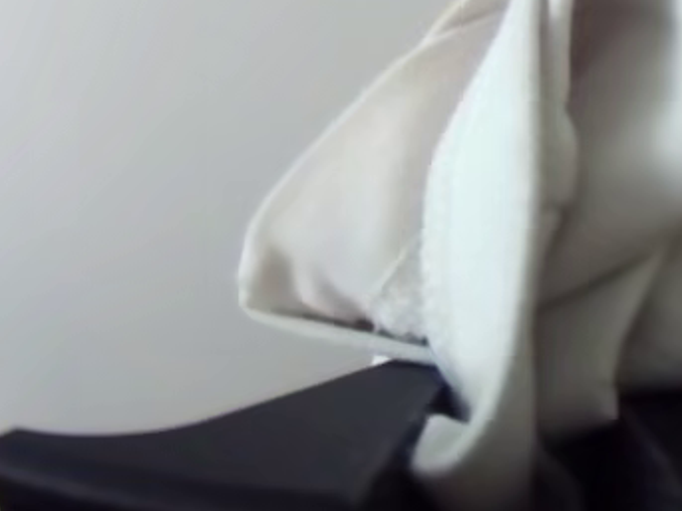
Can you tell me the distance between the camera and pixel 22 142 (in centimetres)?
46.0

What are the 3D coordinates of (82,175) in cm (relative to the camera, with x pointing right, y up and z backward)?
(-18.6, 5.0, -45.8)

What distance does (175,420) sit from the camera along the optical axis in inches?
22.30

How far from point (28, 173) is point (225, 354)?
0.652 feet

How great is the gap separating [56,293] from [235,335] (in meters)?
0.165

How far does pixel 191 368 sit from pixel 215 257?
11.3 centimetres

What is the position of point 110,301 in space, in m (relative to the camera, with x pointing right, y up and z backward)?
(-0.182, -0.038, -0.513)

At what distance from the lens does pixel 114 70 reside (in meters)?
0.408

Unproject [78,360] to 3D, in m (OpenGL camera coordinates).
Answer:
(-0.234, -0.094, -0.565)

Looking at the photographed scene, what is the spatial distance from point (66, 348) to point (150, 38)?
29.8 cm

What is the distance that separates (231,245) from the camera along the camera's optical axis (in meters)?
0.450

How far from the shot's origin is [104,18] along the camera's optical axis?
1.287 feet

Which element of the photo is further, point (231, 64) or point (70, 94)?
point (70, 94)

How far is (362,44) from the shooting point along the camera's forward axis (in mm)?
356

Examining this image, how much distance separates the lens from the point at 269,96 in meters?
0.387

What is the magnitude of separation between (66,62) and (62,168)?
0.255ft

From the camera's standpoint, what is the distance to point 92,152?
445mm

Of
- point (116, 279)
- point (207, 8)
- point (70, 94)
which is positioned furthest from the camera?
point (116, 279)

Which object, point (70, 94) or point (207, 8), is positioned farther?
point (70, 94)

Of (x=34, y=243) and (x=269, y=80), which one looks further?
(x=34, y=243)

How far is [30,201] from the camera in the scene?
48.7 cm

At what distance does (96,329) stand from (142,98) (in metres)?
0.212

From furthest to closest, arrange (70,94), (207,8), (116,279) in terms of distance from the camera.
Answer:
(116,279) → (70,94) → (207,8)
